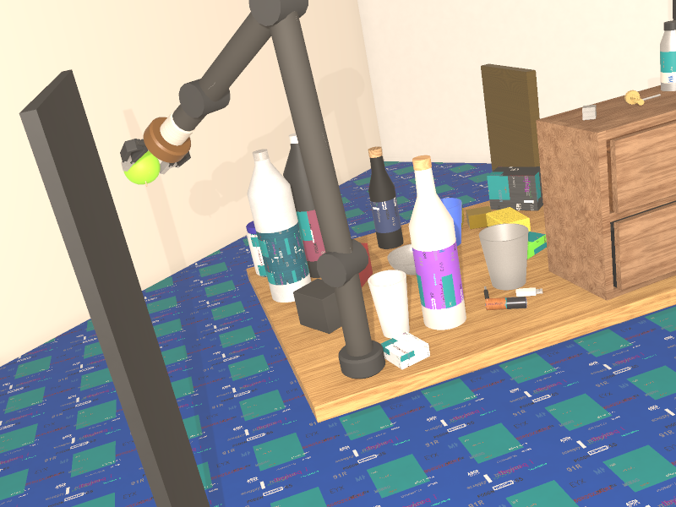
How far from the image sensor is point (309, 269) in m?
1.568

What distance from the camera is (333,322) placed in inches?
51.75

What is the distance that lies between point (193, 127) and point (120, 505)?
4.885 feet

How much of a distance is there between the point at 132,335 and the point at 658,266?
90.7cm

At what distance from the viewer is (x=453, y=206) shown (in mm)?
1602

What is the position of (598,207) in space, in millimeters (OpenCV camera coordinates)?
(431, -76, 1182)

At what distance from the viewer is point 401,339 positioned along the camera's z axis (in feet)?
3.920

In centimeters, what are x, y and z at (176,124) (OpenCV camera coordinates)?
(-27.0, -21.5, 119.5)

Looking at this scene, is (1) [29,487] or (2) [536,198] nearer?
(2) [536,198]

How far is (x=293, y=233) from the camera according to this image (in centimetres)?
143.7

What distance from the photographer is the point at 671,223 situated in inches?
48.08

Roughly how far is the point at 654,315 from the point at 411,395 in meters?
0.981

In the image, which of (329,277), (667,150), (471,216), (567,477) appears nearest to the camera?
(329,277)

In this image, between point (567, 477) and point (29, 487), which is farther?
point (29, 487)

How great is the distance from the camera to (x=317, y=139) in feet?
3.366

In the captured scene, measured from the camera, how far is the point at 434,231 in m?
1.180

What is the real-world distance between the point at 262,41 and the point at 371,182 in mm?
627

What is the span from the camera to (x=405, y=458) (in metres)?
2.177

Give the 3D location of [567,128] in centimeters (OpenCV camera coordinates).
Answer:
(38.5, -20.9, 120.0)

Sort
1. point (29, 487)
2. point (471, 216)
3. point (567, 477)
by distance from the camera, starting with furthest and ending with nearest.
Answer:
point (29, 487)
point (567, 477)
point (471, 216)

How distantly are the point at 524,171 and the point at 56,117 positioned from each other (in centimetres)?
109.3

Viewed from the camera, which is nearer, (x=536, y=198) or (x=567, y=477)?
(x=536, y=198)

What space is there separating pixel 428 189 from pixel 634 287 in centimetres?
41.0
